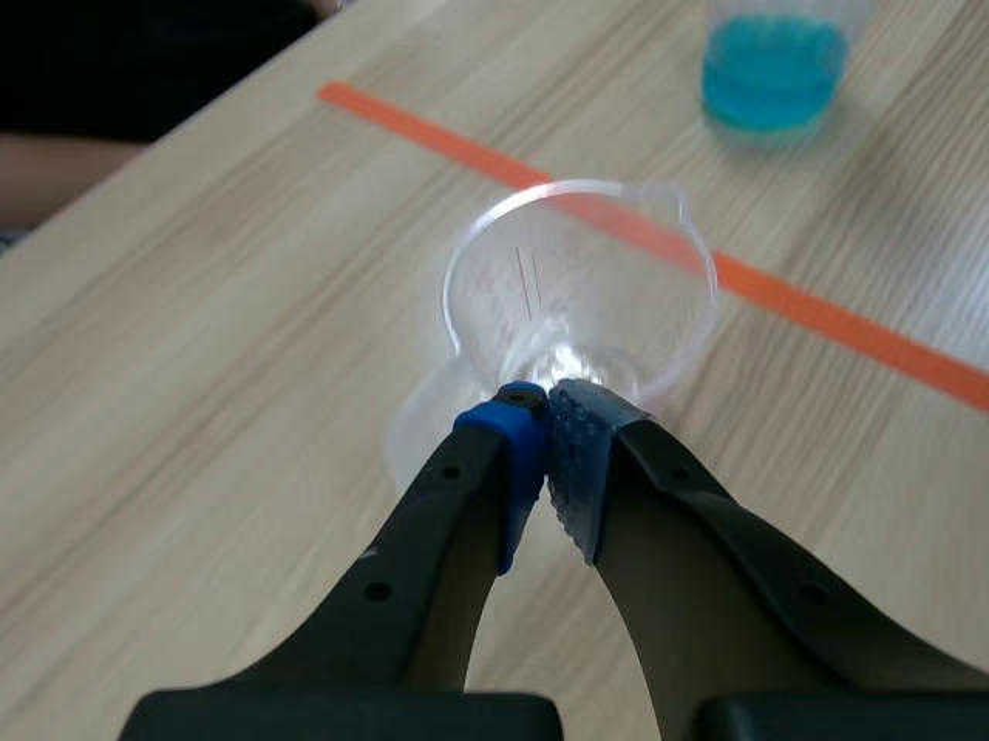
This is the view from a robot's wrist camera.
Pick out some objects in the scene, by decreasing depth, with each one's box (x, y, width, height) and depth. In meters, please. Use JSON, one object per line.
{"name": "cup with blue liquid", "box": [702, 0, 171, 131], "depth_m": 0.320}
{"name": "clear plastic measuring cup", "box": [442, 181, 275, 220], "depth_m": 0.314}
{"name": "orange tape strip", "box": [318, 82, 671, 330], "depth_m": 0.266}

